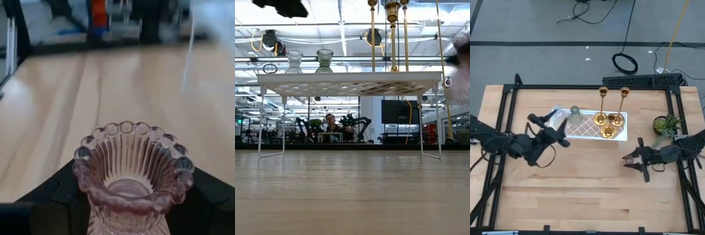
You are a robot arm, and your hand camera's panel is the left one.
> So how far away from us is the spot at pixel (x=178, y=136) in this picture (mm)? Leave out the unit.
333
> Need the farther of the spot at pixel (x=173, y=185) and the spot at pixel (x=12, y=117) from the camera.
spot at pixel (x=12, y=117)
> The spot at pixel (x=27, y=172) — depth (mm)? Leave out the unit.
292
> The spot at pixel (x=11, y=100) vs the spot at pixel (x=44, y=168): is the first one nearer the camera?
no
